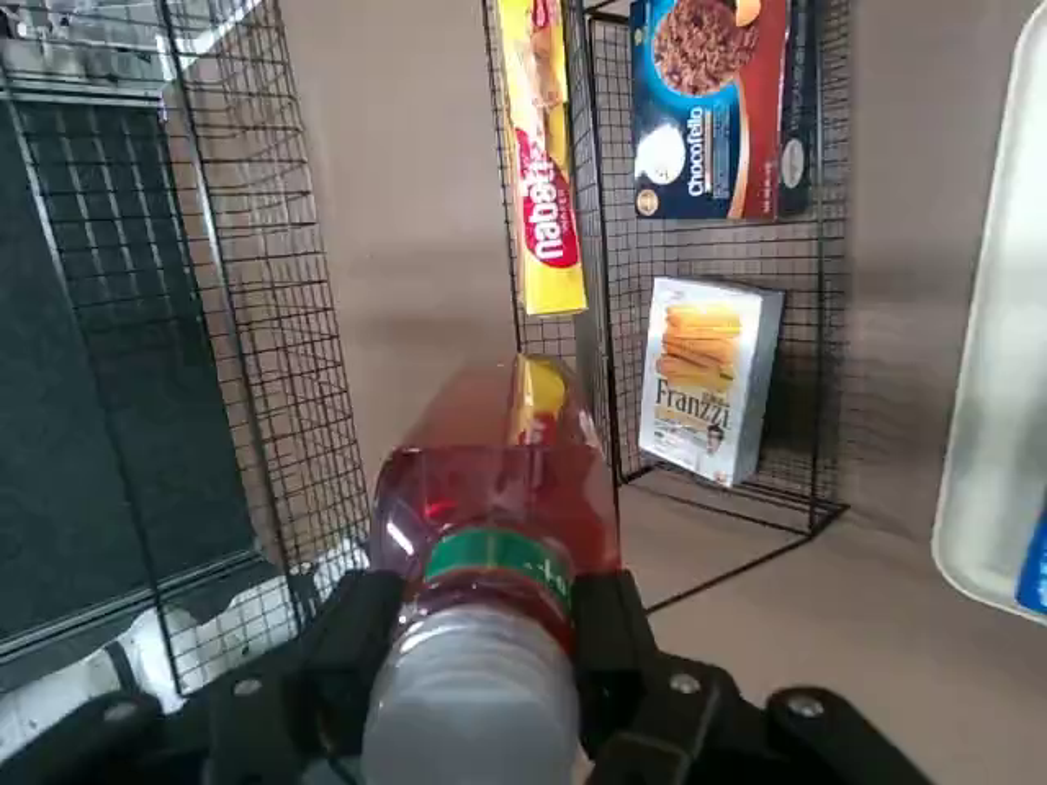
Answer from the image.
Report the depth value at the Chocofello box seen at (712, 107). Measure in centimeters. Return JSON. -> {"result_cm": 43.1}
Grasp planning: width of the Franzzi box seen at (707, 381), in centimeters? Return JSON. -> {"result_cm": 10.2}
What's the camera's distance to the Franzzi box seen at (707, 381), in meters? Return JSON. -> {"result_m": 0.500}
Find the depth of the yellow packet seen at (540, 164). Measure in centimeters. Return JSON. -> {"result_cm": 35.4}
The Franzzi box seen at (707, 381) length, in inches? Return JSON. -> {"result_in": 6.2}
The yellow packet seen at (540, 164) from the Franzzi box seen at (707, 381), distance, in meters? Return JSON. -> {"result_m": 0.231}
